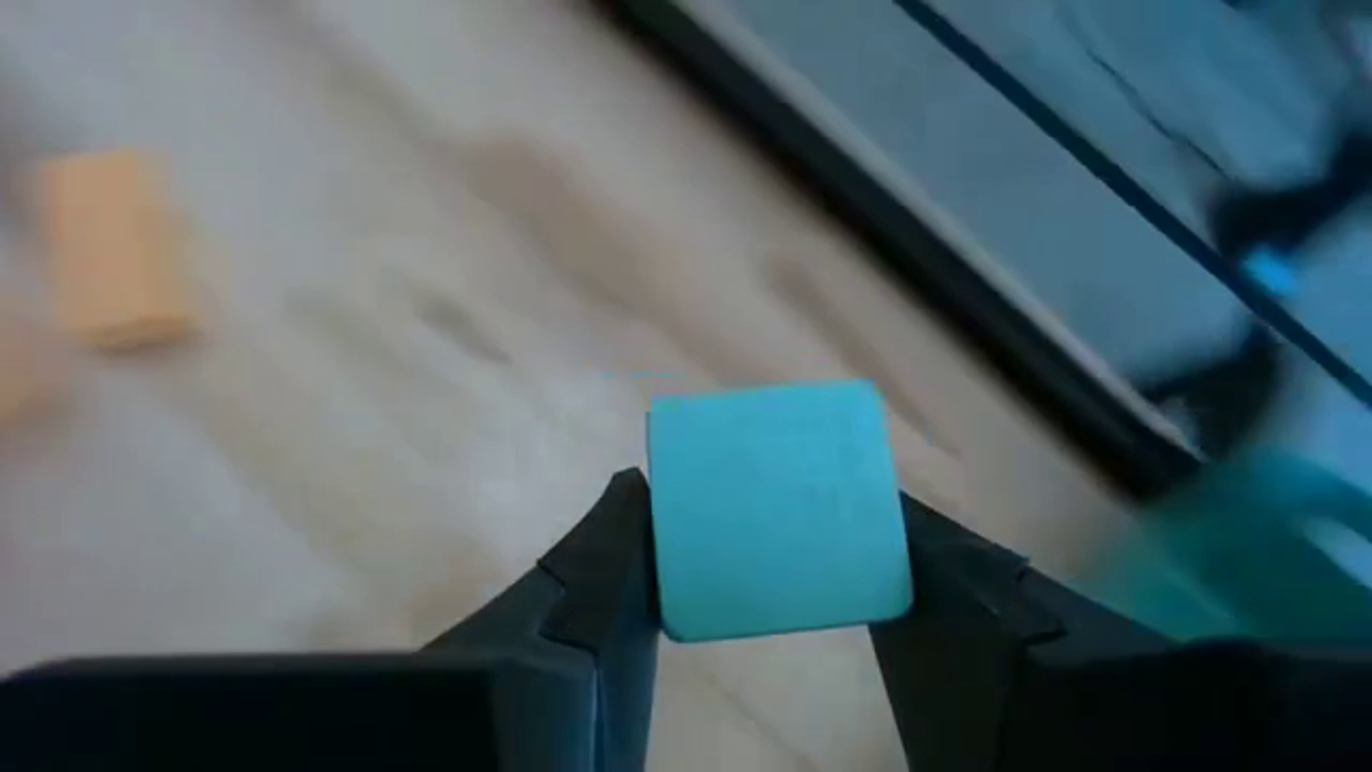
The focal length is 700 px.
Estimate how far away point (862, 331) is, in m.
0.290
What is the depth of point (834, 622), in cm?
7.9
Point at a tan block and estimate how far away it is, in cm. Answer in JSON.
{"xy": [112, 234], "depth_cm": 22.3}
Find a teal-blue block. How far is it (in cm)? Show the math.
Position in the image: (779, 524)
Endpoints: (654, 522), (898, 497)
Apparent span = sqrt((898 - 654)**2 + (522 - 497)**2) = 245 px
True span ~ 2.9 cm
Distance from the camera = focal length * true span / apparent span = 700 * 2.9 / 245 = 8.3 cm
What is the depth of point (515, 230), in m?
0.264
